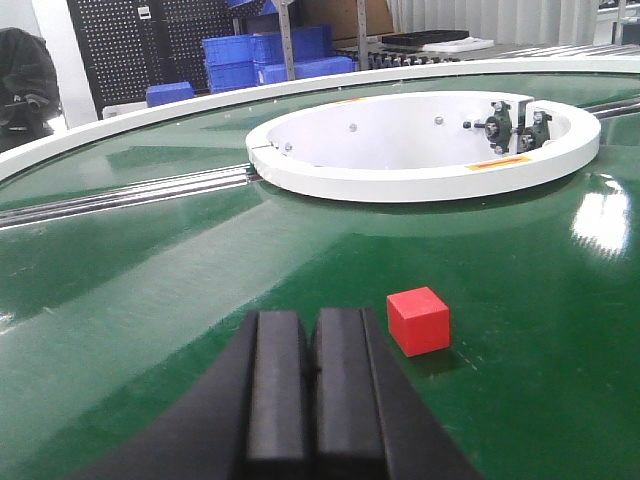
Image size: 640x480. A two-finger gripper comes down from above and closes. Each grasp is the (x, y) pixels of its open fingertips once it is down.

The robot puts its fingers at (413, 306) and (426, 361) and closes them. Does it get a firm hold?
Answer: Yes

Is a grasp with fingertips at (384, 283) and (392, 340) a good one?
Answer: No

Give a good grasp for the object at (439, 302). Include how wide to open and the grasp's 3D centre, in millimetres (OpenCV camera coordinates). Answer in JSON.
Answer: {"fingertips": [[373, 339], [459, 323]], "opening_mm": 69, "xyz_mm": [83, 87, 381]}

